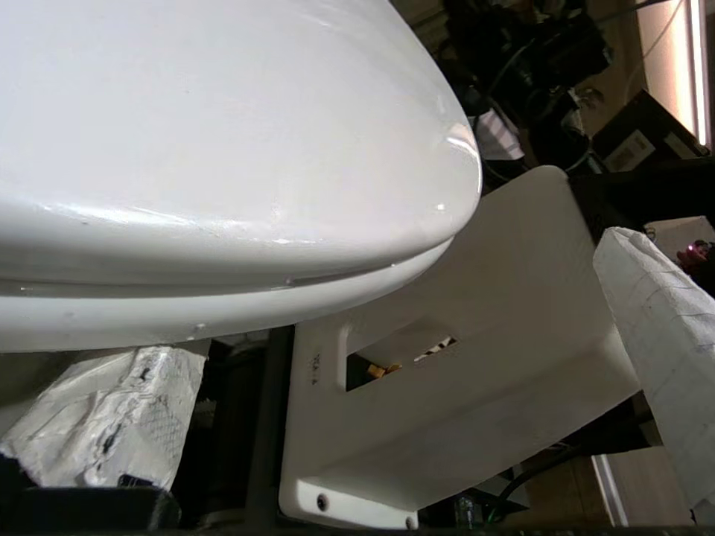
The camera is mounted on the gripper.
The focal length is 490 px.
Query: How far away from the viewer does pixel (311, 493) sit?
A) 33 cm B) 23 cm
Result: A
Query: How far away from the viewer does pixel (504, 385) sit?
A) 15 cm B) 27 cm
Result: B
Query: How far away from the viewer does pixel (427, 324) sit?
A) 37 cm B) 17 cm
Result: A
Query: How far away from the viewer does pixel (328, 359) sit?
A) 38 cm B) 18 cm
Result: A
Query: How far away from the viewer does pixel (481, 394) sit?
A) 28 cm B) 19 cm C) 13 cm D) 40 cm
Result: A
